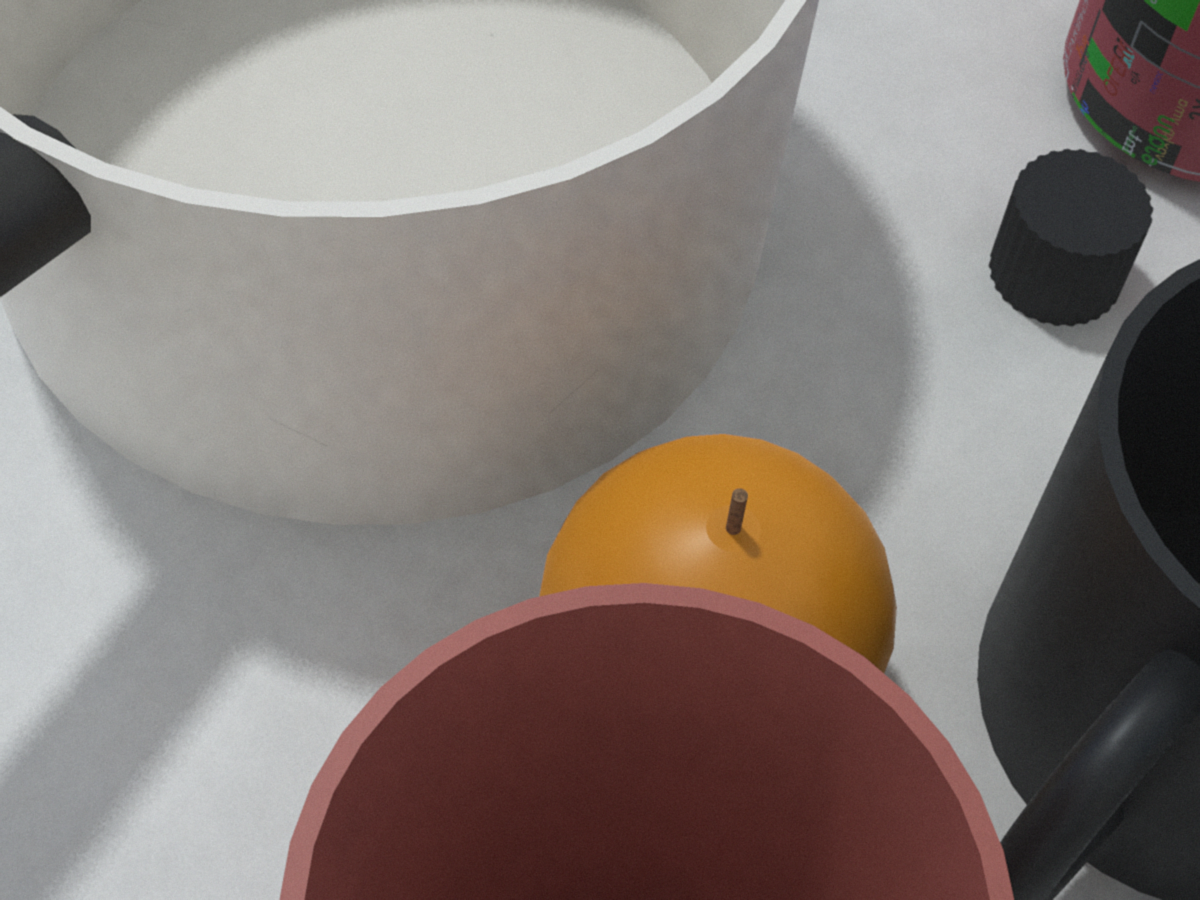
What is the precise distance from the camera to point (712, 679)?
0.262 metres

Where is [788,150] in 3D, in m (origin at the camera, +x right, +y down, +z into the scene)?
(0.042, -0.067, 0.420)

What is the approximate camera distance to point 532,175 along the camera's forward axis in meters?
0.288

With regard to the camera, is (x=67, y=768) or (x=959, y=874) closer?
(x=959, y=874)

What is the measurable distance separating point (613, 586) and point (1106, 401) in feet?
0.275

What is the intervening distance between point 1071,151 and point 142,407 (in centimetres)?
19.6

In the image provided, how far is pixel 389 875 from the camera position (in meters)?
0.261

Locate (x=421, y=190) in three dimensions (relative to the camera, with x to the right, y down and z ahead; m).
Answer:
(-0.038, -0.056, 0.404)

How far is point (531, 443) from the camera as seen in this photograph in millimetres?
351

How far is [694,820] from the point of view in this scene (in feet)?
0.952

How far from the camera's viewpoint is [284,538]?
1.183 ft

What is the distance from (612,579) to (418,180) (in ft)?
0.450

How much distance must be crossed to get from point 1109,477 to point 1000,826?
0.286 ft

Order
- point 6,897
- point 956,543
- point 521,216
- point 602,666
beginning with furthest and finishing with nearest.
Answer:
1. point 956,543
2. point 6,897
3. point 521,216
4. point 602,666

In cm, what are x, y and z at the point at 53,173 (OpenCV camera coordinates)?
(-8.4, -4.2, 28.8)

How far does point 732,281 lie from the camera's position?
1.193 ft

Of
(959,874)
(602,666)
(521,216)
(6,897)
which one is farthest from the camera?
(6,897)

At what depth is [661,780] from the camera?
28.4 centimetres

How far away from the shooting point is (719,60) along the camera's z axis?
41.7cm

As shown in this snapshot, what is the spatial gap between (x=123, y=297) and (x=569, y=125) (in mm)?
135

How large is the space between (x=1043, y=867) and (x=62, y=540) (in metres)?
0.193

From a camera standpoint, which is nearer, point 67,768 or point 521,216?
point 521,216
